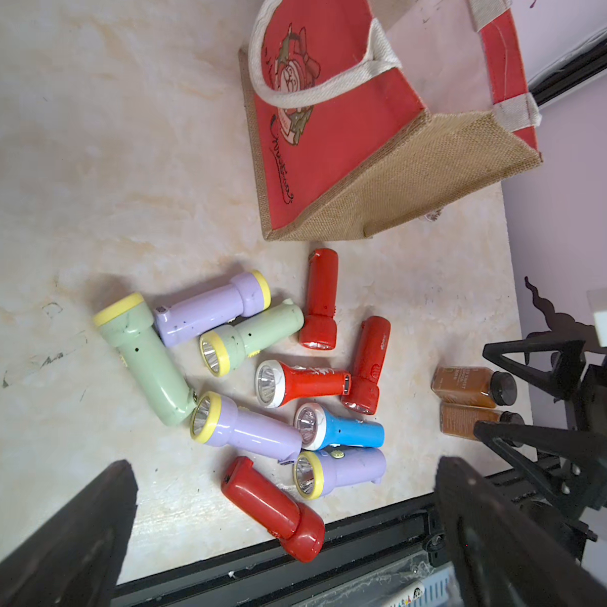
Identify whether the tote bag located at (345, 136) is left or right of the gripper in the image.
To bring the tool in line with the tote bag located at (345, 136), nudge it right.
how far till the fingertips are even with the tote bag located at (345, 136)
The along-axis distance from the fingertips to the tote bag located at (345, 136) works out to 268 mm.
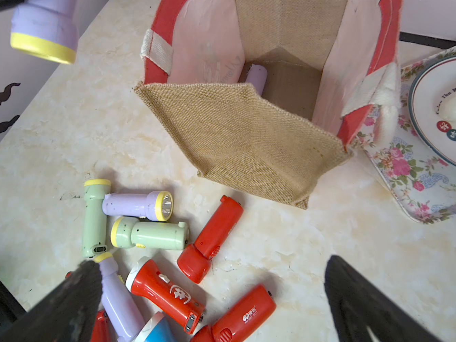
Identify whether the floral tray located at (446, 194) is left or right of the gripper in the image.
To bring the tool in line with the floral tray located at (446, 194), nudge it right.
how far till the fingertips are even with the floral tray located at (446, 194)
The along-axis distance from the fingertips to the floral tray located at (446, 194) works out to 200 mm.
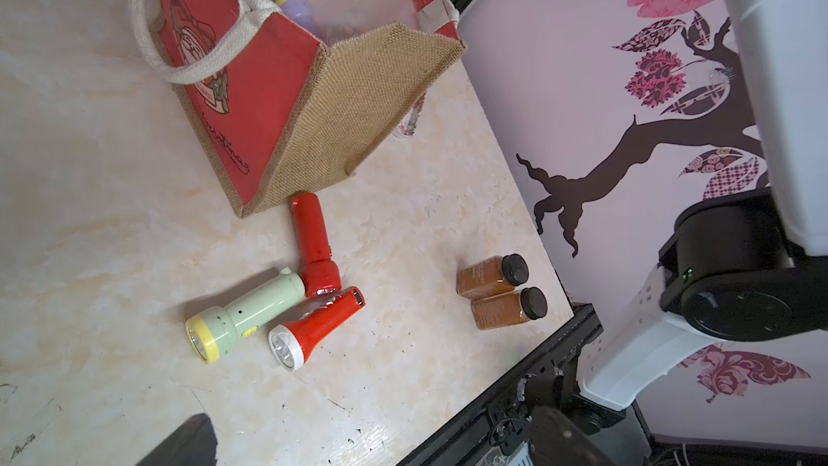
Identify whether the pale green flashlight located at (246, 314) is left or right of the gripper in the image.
To bring the tool in line with the pale green flashlight located at (246, 314), nudge it left.
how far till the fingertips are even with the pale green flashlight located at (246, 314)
The along-axis distance from the fingertips to the pale green flashlight located at (246, 314) works out to 215 mm.
